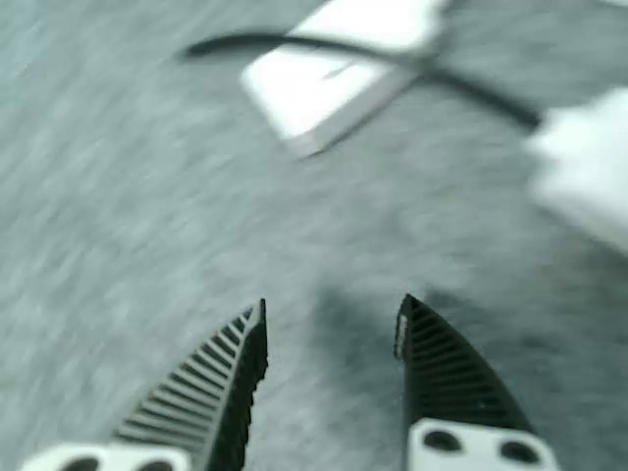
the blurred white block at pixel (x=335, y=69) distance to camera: 128 mm
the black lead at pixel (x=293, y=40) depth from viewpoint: 132 mm
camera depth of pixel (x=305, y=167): 149 mm
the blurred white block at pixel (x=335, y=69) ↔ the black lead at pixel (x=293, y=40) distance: 16 mm
